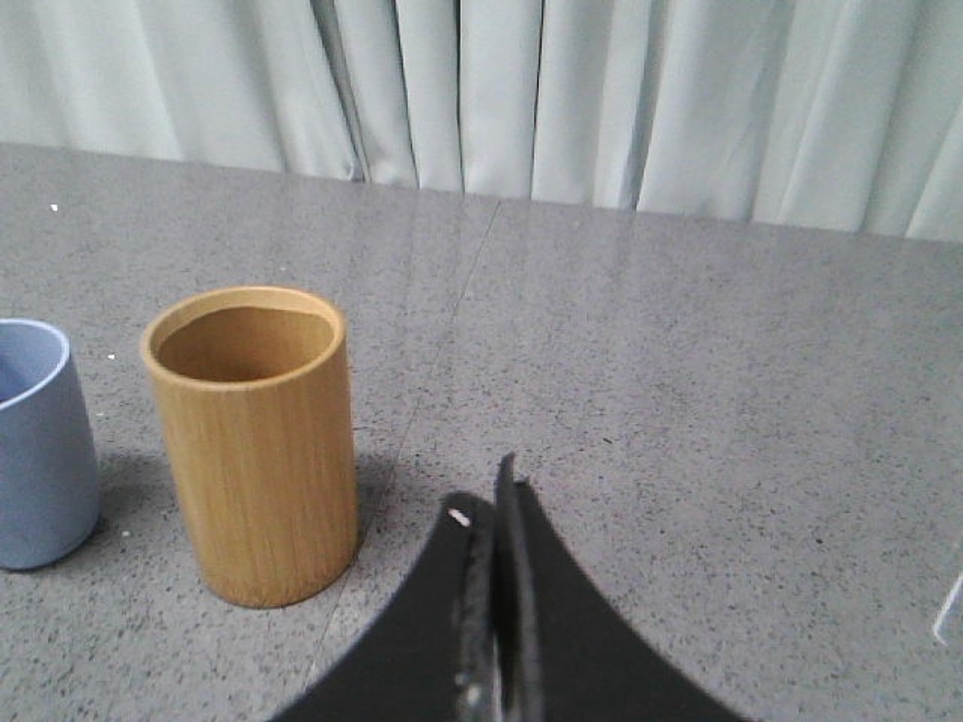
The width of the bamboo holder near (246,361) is 3.0 in.
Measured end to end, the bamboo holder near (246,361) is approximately 5.8 in.
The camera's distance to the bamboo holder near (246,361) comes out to 14.0 in.
